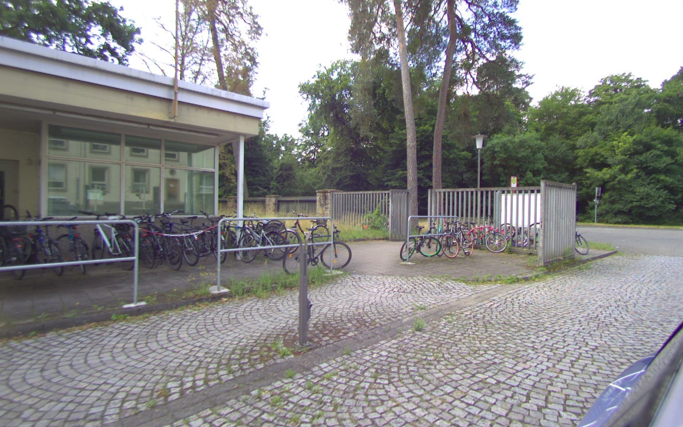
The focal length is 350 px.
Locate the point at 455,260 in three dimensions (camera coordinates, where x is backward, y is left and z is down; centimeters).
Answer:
(-945, -304, 121)

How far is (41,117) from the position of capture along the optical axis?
7337 millimetres

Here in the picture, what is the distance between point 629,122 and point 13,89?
181 ft

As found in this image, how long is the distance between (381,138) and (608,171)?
89.5ft

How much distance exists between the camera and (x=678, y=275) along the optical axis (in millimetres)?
8513

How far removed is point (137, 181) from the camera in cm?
1252

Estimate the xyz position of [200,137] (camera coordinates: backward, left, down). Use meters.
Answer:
(-9.36, 3.75, -1.95)

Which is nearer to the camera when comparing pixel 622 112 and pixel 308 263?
pixel 308 263

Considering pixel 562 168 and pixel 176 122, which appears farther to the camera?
pixel 562 168

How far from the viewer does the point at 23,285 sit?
5576 millimetres

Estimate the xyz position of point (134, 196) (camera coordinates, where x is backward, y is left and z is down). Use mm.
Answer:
(-12475, 7354, -585)

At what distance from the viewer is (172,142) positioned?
975 centimetres

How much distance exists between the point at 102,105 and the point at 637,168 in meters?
50.1

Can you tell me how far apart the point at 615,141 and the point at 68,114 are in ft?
173

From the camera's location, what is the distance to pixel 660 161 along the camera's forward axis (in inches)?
1545

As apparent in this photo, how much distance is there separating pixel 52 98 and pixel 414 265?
7765 mm

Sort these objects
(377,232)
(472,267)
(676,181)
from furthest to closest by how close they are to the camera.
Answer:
(676,181)
(377,232)
(472,267)

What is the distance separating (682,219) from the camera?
40139 mm

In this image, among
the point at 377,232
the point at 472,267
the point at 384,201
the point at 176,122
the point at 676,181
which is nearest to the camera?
the point at 176,122

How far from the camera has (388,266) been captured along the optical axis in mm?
8302

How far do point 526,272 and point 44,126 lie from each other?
11.1 m

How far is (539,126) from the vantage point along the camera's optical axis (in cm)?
5045

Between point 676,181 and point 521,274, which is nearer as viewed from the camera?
point 521,274
